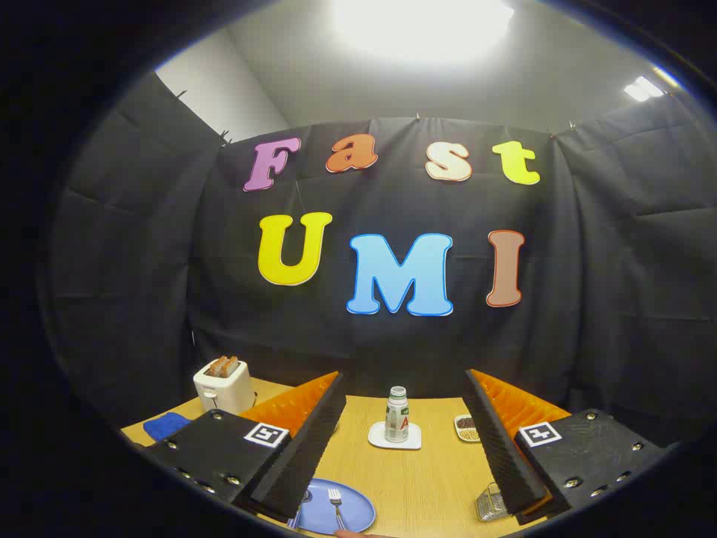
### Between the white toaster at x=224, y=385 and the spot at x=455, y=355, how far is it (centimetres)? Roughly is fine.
72

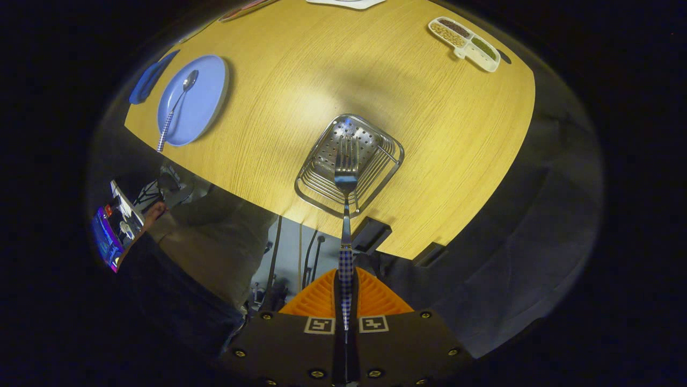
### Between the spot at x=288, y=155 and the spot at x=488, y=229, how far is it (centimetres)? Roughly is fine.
66

